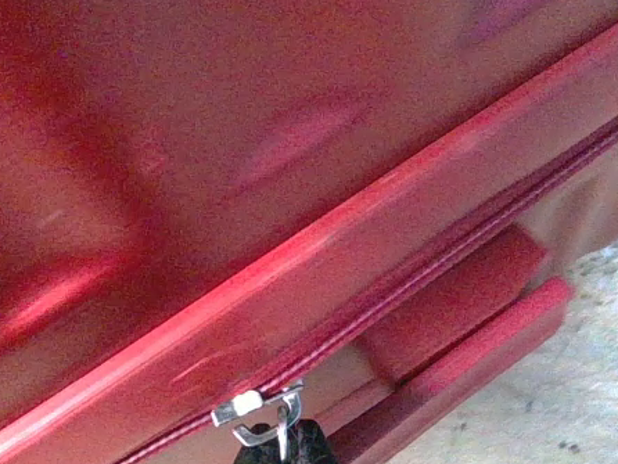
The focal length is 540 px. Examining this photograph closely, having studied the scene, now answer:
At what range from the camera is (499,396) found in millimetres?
193

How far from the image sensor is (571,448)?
0.591ft

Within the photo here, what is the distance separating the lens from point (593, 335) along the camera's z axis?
199 mm

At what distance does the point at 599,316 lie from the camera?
202 mm

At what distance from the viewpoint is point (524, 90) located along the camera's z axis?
3.58 inches

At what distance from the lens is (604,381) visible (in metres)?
0.190

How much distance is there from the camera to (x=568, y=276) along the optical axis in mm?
212
